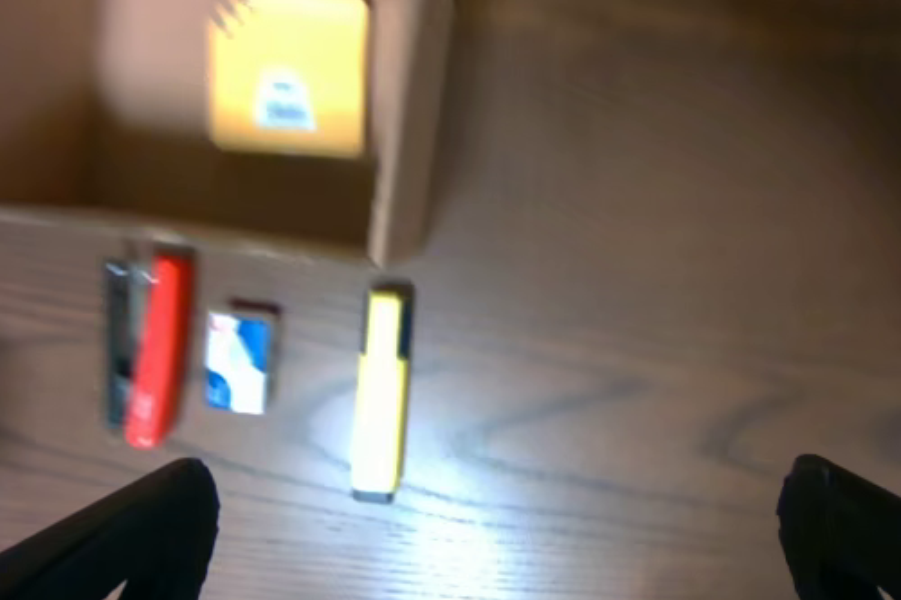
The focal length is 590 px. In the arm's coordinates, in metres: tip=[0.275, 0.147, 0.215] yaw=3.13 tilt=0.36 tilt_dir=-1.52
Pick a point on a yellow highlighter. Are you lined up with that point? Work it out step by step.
Yellow highlighter: at (382, 372)
Spot straight below the gripper: (503, 325)
Gap right in the image ~ -0.064 m
Gap up in the image ~ -0.024 m
Image right, in the arm's axes = (cos(yaw), sin(yaw)) = (cos(3.13), sin(3.13)) = (-1.000, 0.012)
Image up, in the arm's axes = (-sin(yaw), cos(yaw)) = (-0.012, -1.000)
Move = gap right * image right + gap up * image up = -0.064 * (-1.000, 0.012) + (-0.024) * (-0.012, -1.000) = (0.064, 0.023) m
Target = tip + move = (0.275, 0.147) + (0.064, 0.023) = (0.339, 0.170) m
Distance to move = sqrt(0.064**2 + 0.023**2) = 0.068 m
Lined up (within 0.02 m)? 0.068 >= 0.02, so no
